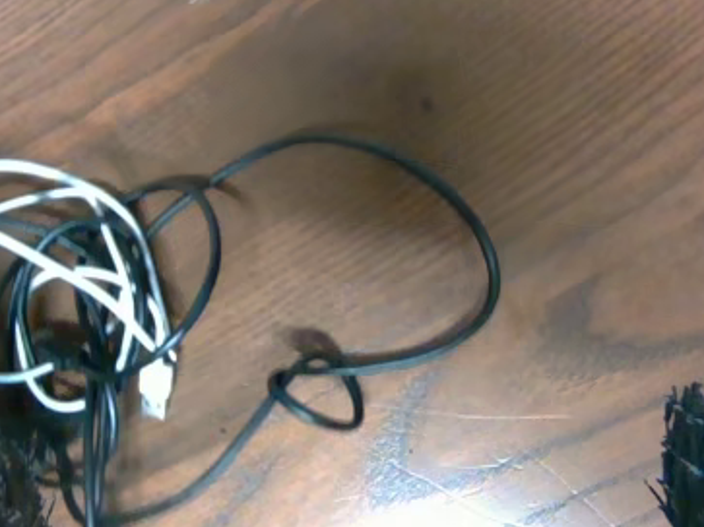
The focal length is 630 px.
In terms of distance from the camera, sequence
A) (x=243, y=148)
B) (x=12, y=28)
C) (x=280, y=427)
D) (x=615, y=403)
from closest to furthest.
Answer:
(x=615, y=403) → (x=280, y=427) → (x=243, y=148) → (x=12, y=28)

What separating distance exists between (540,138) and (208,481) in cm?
21.2

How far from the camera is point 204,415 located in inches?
11.27

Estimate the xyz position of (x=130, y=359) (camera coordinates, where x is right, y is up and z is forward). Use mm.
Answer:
(-103, -45, 290)

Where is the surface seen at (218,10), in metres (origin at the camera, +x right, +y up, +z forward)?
(-0.069, 0.130, 0.318)

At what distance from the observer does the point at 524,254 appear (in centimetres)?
27.2

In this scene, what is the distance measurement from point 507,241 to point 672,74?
0.100 metres

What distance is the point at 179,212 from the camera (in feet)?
0.997

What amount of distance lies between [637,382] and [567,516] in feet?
0.197

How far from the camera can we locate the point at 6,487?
0.291ft

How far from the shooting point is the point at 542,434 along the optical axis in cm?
26.0

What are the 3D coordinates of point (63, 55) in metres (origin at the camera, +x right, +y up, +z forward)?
(-0.156, 0.113, 0.331)

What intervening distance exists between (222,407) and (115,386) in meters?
0.051

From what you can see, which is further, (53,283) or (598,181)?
(53,283)

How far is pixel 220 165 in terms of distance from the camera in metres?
0.304

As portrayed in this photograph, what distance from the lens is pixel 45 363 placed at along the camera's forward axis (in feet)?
0.968

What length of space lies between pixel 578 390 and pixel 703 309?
5.9 centimetres

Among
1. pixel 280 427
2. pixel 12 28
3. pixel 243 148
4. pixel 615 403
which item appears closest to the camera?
pixel 615 403

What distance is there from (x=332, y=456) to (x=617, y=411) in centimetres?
11.9

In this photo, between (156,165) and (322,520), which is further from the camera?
(156,165)

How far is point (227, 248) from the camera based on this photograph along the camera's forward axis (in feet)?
0.974

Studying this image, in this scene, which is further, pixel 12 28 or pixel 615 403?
pixel 12 28

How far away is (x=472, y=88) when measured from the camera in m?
0.288
